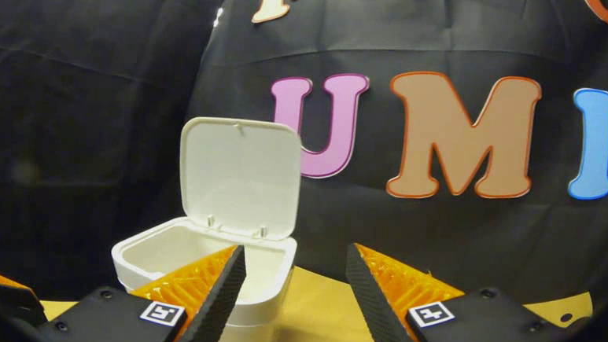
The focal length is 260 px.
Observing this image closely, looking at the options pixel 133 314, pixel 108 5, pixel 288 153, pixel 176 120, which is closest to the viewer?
pixel 133 314

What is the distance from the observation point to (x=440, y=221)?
0.497m

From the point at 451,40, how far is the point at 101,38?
1011 mm

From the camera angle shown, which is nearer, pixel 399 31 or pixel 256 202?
pixel 256 202

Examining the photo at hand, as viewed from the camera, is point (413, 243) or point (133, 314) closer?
point (133, 314)

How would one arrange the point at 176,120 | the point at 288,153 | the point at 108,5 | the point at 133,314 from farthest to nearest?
the point at 176,120
the point at 108,5
the point at 288,153
the point at 133,314

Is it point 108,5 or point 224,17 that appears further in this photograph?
point 224,17

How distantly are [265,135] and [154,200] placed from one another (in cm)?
72.8

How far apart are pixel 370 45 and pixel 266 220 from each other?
529 mm

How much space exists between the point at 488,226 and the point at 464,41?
1.516 ft

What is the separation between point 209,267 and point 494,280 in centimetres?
61.8

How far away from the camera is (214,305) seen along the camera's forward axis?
0.089 metres

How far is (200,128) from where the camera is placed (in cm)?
34.3

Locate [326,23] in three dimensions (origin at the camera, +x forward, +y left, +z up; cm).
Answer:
(63.4, -7.1, 48.1)

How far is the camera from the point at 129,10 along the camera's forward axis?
581 millimetres

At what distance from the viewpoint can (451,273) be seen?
0.483m

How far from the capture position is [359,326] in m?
0.453

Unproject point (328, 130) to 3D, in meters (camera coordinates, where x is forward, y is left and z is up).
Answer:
(0.629, -0.061, 0.115)

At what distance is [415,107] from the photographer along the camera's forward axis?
1.669 feet

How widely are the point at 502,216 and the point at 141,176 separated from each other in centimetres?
105.3

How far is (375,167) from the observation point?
0.572 metres

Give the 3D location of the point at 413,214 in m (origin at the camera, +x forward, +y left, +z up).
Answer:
(0.531, -0.242, -0.110)

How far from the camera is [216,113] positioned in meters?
0.860
